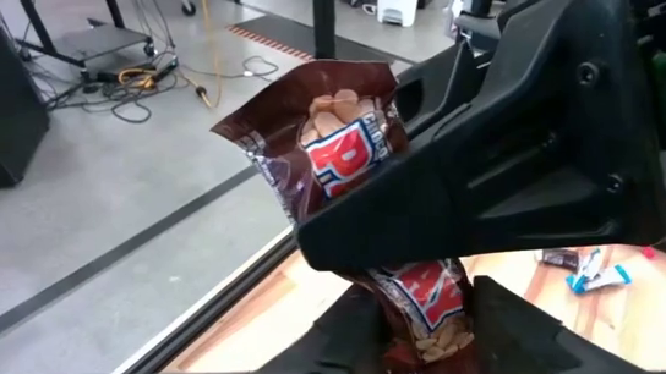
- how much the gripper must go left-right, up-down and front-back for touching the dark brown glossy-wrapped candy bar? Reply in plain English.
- Should be 2.6 cm to the left, 4.5 cm up and 0.8 cm back.
